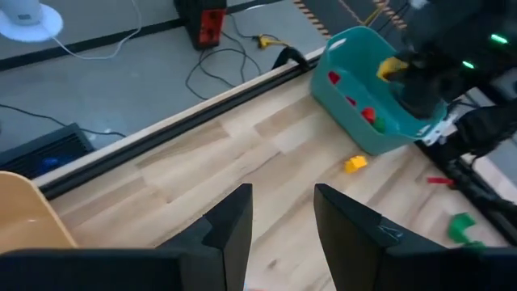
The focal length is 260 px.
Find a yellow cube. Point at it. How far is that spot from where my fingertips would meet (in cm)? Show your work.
Where the fingertips would meet: at (285, 193), depth ≈ 11.0 cm
Yellow cube: at (356, 162), depth ≈ 53.4 cm
Ahead = object depth − fingertip depth = 53.4 − 11.0 = 42.4 cm
Right of the fingertips ≈ 18.6 cm
Down from the fingertips ≈ 1.1 cm
Straight-line distance = √(ahead² + right² + down²) = √(42.4² + 18.6² + 1.1²) = 46.3 cm
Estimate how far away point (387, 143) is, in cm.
53.7
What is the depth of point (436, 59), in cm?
35.8
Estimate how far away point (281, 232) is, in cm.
45.7
